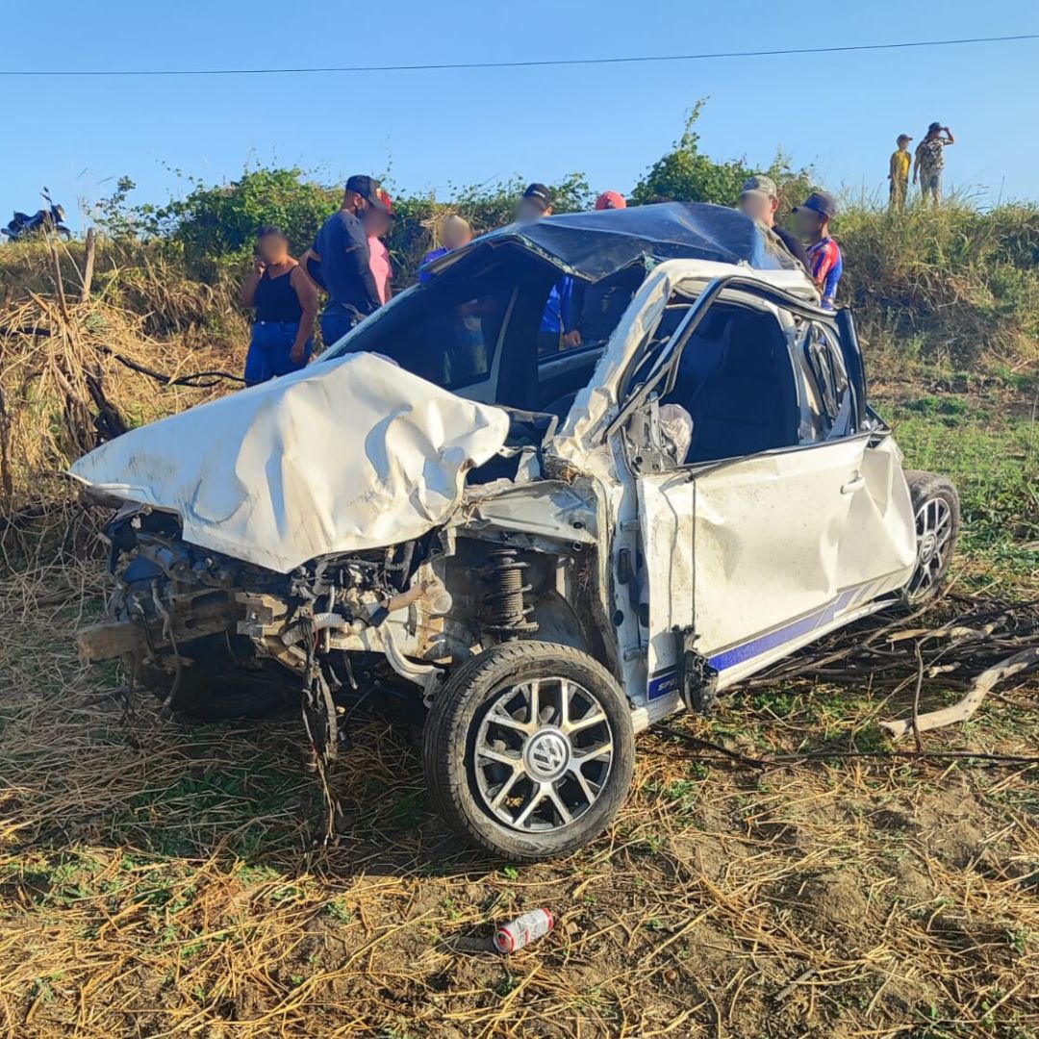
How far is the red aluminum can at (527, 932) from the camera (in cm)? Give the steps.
Opposite edges: (494, 947), (553, 914)
Real size ≈ 20.8 cm
Apparent size = √((553 − 494)² + (947 − 914)²) = 68 px
Focal length ≈ 940 px
Distance = focal length × real size ÷ apparent size = 940 × 20.8 ÷ 68 = 287.5 cm
